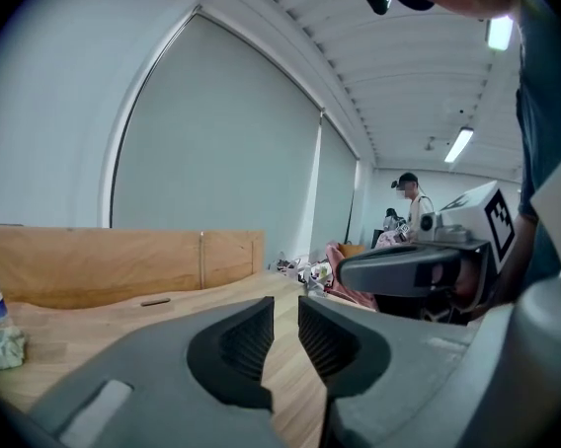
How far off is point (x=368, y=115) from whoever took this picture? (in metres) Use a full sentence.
The photo places point (x=368, y=115) at a depth of 1.97 m.
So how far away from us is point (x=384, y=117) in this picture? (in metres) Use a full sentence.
The camera sees point (x=384, y=117) at a depth of 1.87 m.
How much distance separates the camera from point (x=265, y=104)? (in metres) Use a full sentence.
Along the camera's viewing axis, point (x=265, y=104) is 1.09 m out.
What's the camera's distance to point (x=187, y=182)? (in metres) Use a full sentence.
The z-distance from the camera to point (x=187, y=182) is 0.78 m.
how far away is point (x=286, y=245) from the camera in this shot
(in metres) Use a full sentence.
Point (x=286, y=245) appears at a camera distance of 1.60 m.
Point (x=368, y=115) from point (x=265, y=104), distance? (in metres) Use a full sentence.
The direct distance between point (x=368, y=115) and point (x=265, y=104) works out to 2.03 m.
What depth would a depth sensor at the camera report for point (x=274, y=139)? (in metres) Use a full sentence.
The camera is separated from point (x=274, y=139) by 1.25 m.
